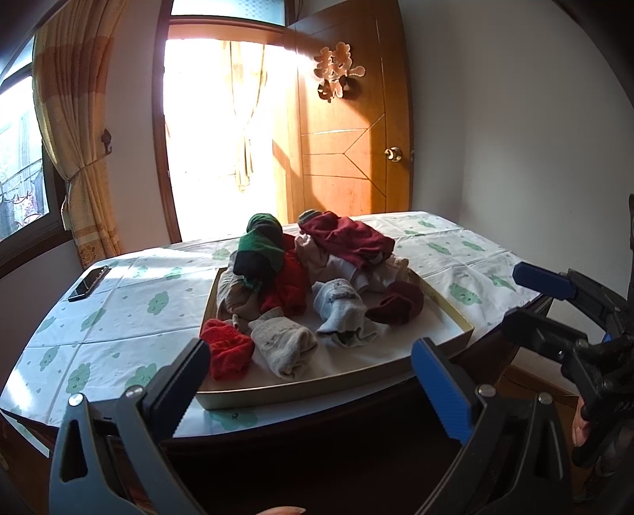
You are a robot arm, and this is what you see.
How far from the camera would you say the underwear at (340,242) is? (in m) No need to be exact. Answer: ~0.33 m
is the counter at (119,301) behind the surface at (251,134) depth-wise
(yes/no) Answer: No
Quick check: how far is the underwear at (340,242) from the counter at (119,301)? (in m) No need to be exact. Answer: ~0.41 m
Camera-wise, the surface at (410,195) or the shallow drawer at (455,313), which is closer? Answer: The shallow drawer at (455,313)
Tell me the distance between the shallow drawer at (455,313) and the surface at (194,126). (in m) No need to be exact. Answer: ~2.89 m
